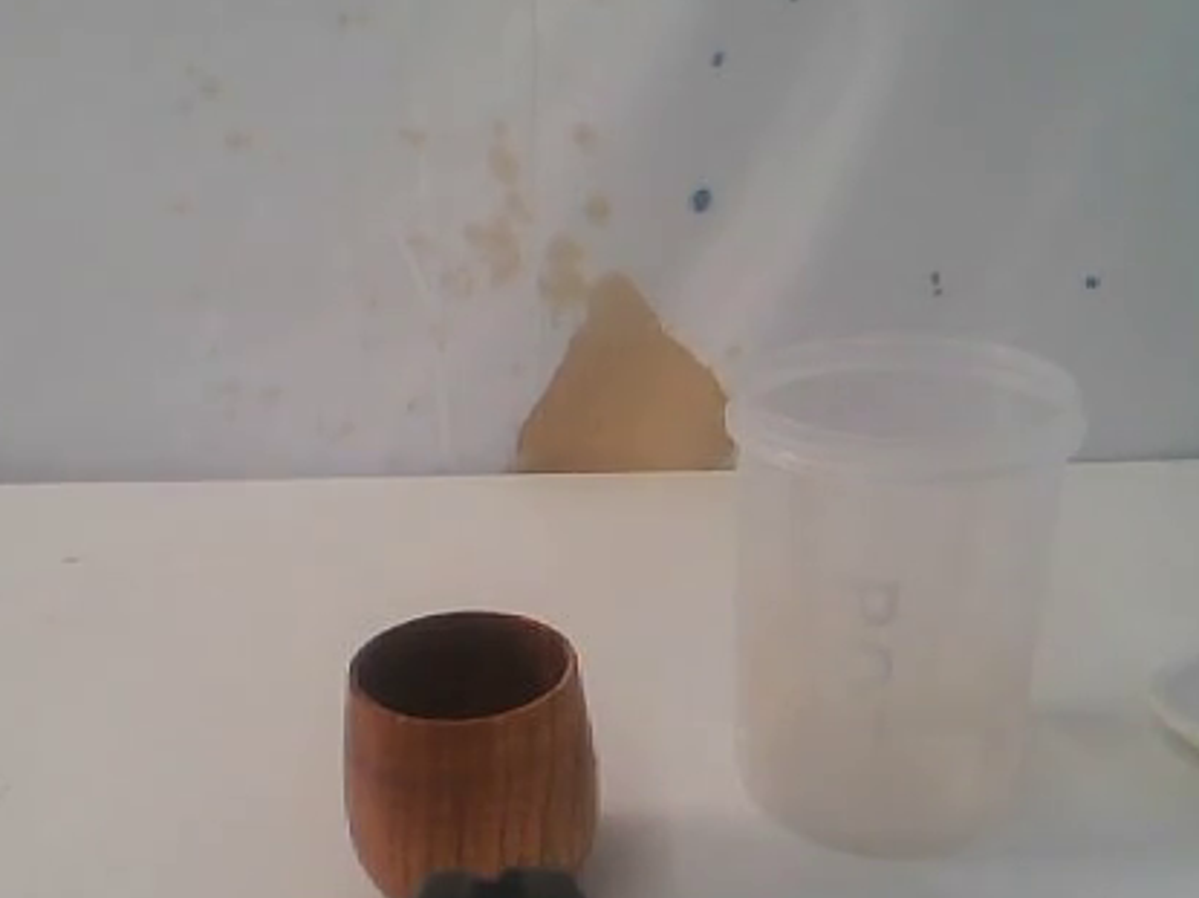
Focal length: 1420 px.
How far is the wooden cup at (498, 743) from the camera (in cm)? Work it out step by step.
Actual size: about 6.9 cm
Endpoints: (344, 775), (588, 726)
Size in the image = sqrt((588 - 344)^2 + (775 - 726)^2) = 249 px
Depth = focal length * actual size / size in the image = 1420 * 6.9 / 249 = 39.3 cm
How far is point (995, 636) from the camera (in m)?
0.40
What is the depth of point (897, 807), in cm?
43.0
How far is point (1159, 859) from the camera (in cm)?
43.5
